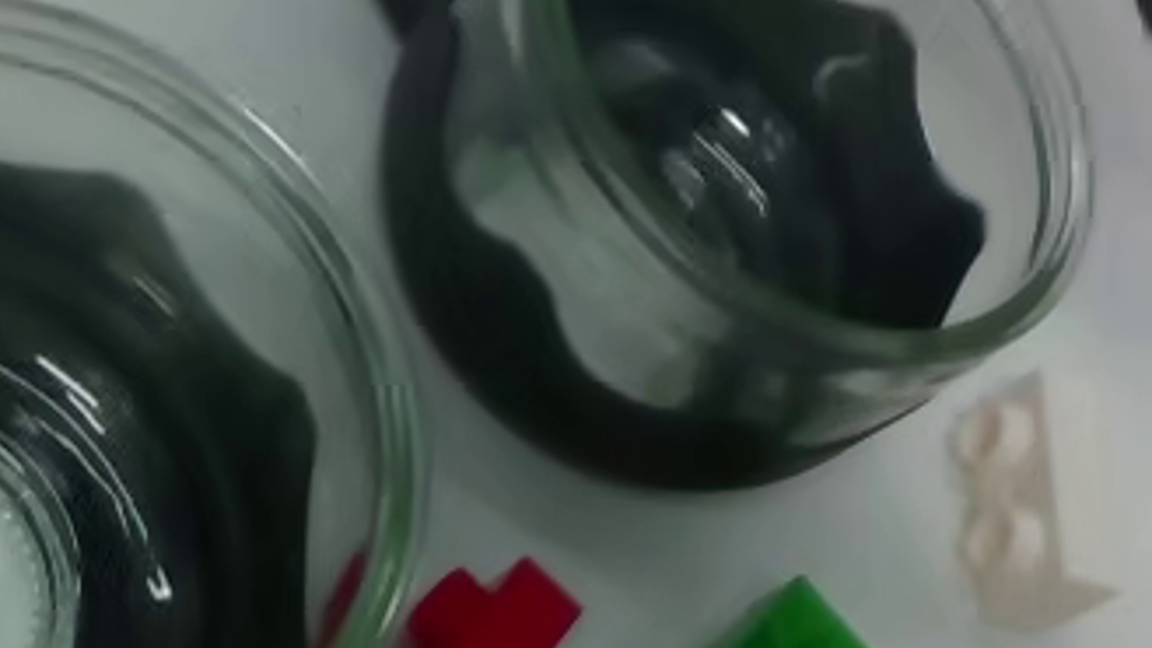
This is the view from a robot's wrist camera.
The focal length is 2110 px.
the white block located at x=1027, y=446 aperture needed - 1.9cm.
depth of the white block located at x=1027, y=446 - 29.4cm.
the white block located at x=1027, y=446 measured length - 3.5cm.
